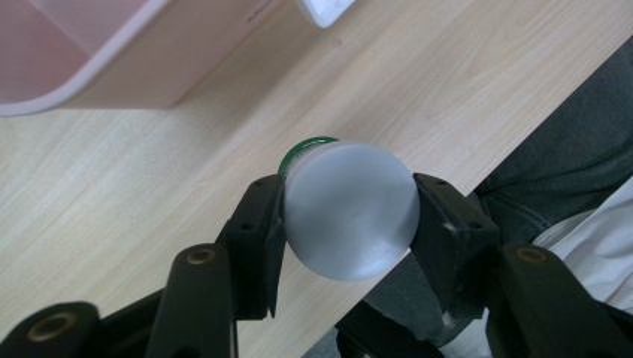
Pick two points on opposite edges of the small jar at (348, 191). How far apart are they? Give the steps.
Real size ≈ 4.0 cm
Opposite edges: (348, 142), (348, 279)
Apparent size = 279 - 142 = 137 px
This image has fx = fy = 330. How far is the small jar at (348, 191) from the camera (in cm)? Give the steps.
Depth = focal length × real size / apparent size = 330 × 4.0 / 137 = 9.6 cm
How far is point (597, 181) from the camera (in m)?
0.34
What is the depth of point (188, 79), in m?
0.17
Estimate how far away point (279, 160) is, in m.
0.22
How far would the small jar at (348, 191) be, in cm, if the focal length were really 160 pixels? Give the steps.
Depth = focal length × real size / apparent size = 160 × 4.0 / 137 = 4.7 cm
